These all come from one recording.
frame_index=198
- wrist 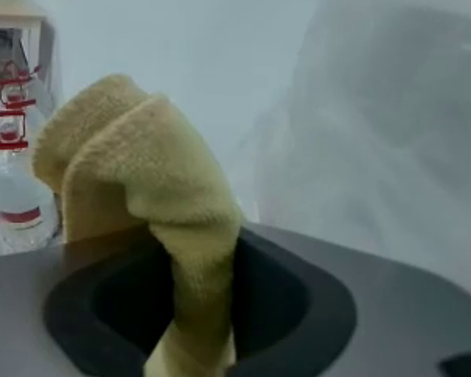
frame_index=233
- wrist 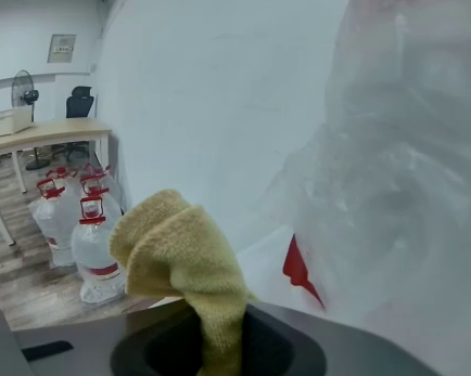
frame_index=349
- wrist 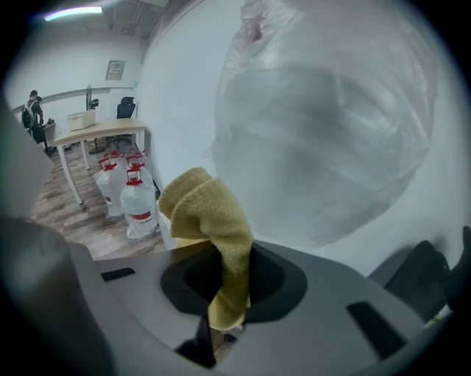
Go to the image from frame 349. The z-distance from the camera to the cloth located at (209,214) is 7.9 cm.
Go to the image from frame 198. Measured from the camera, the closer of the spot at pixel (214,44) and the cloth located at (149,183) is the cloth located at (149,183).
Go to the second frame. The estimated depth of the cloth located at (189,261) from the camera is 7.3 cm.
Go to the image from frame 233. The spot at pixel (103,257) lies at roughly 55.6 cm from the camera.
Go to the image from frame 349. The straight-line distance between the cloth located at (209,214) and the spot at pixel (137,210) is 89.1 cm.
